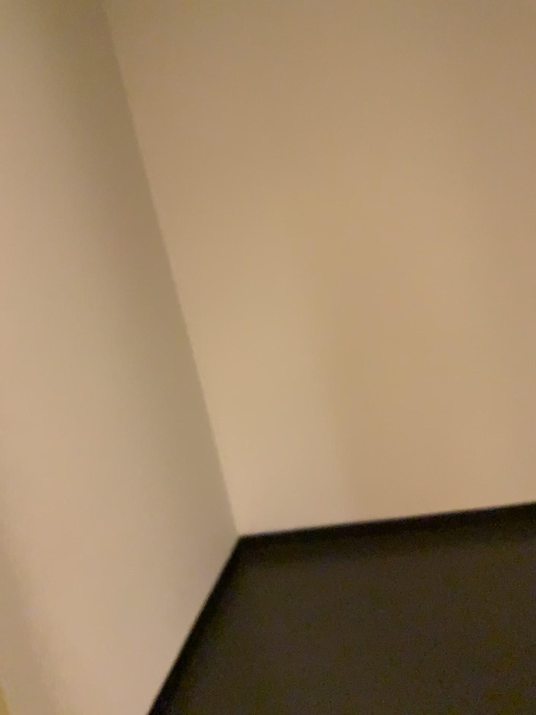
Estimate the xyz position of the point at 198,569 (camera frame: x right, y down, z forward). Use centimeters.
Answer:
(-32, 103, 284)

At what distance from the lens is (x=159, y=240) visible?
10.2 feet

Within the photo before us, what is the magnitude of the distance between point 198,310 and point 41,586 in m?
1.73

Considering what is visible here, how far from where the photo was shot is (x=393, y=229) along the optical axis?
2.93 m

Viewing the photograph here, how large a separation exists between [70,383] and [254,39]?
1.89 m

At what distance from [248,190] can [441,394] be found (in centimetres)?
140

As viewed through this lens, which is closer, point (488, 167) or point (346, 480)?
point (488, 167)

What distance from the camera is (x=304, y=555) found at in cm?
311

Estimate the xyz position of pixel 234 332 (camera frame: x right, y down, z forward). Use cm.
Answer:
(-17, -9, 318)

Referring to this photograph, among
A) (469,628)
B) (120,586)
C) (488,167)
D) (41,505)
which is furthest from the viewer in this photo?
(488,167)

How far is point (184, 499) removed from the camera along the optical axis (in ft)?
9.34

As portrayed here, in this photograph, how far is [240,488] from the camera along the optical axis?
3.33m

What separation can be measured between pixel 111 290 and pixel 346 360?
123 cm

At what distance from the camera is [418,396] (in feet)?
10.0

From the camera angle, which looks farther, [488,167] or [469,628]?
[488,167]

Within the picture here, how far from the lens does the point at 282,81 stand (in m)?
2.90

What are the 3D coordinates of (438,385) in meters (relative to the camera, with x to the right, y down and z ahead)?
(0.85, 0.18, 3.02)

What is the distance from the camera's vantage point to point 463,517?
3.11 metres

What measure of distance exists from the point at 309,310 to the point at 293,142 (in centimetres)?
82

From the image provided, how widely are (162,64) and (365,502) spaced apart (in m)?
2.46

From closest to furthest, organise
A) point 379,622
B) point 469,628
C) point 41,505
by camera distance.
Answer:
1. point 41,505
2. point 469,628
3. point 379,622

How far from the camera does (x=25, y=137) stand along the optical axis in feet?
6.87

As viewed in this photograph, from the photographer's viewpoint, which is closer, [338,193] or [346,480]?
[338,193]
